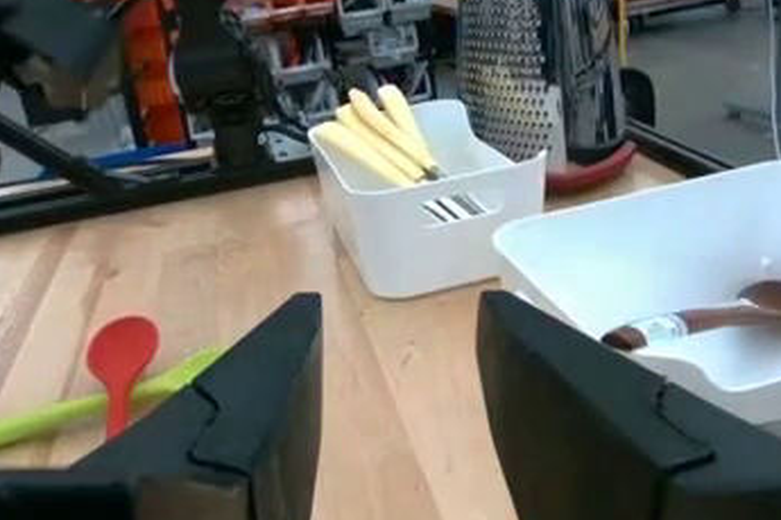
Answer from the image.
Relative to the hand, does the red spoon seen at x=125, y=342 fall on the left or right? Reply in plain English.
Easy: left.

If the gripper moves 20 centimeters in the direction it points, is it still short of the red spoon seen at x=125, y=342, or not?
yep

Can you tell me the distance from the gripper's fingers to the brown wooden spoon seen at x=773, y=304? Reply in plain English.
About 37.0 centimeters.

